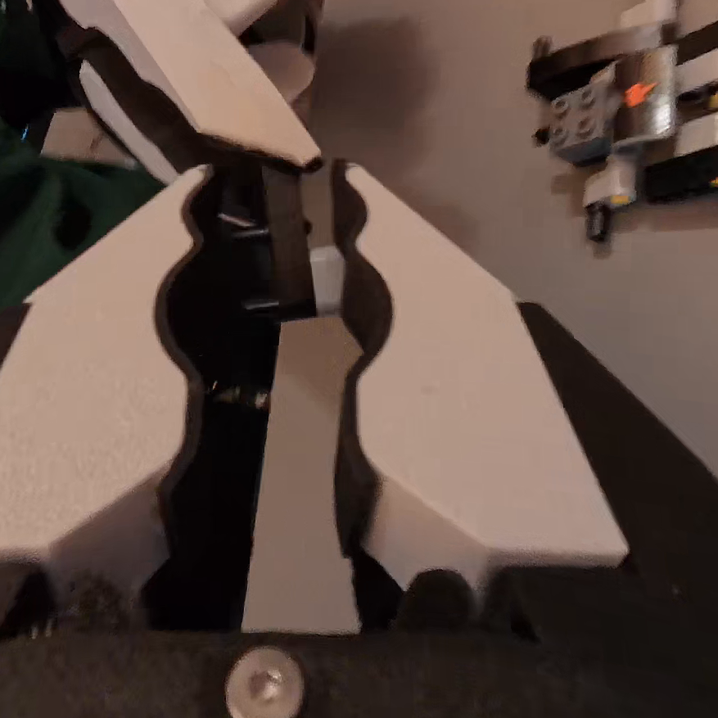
Which lies at a shorter distance from the camera: the spot at (69, 149) or the spot at (512, 131)? -> Comparing how far the spot at (69, 149) and the spot at (512, 131) are from the camera, the nearer is the spot at (512, 131).
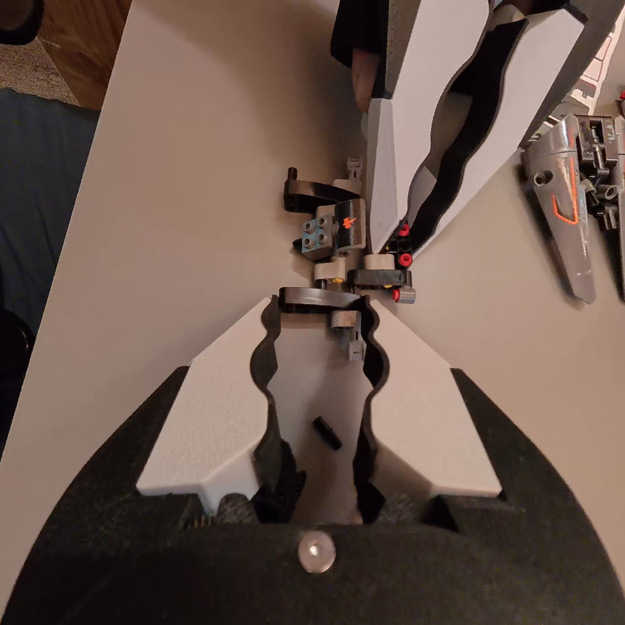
Which lies at a shorter distance from the camera: the spot at (566, 576) or the spot at (50, 441)? -> Comparing how far the spot at (566, 576) and the spot at (50, 441) are from the camera, the nearer is the spot at (566, 576).
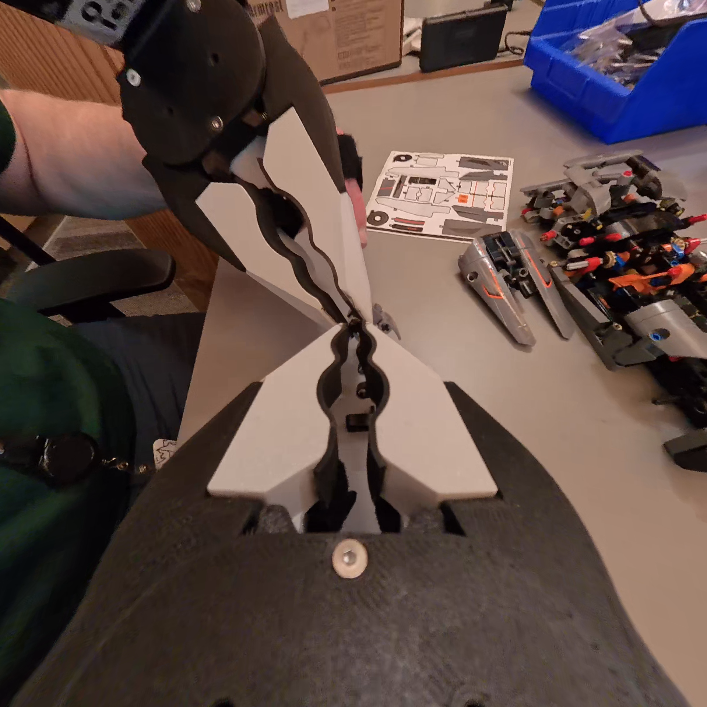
Which lies at a shorter distance from the camera: the spot at (12, 502) or the spot at (382, 13)? -> Comparing how far the spot at (12, 502) and the spot at (382, 13) are from the camera, the nearer is the spot at (12, 502).
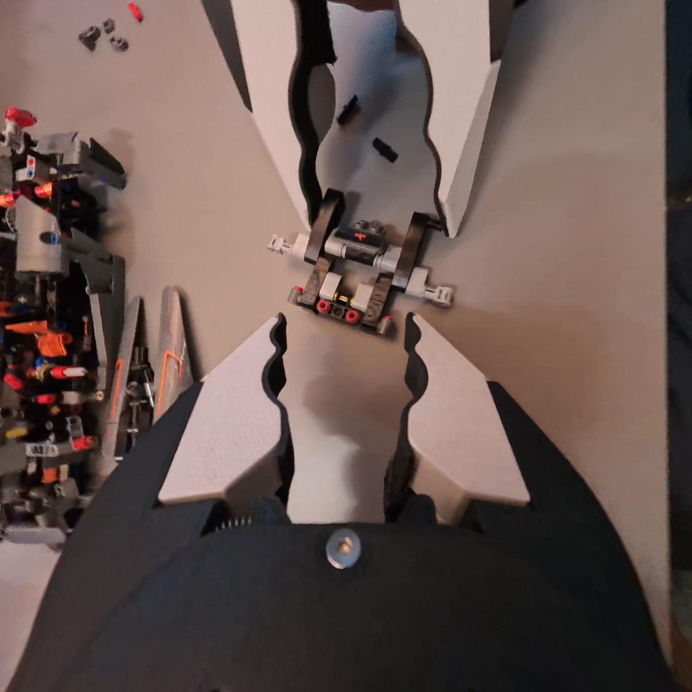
Which lies at a shorter distance from the camera: the spot at (492, 455) or the spot at (477, 560)? -> Comparing how far the spot at (492, 455) and the spot at (477, 560) are from the camera, the nearer is the spot at (477, 560).
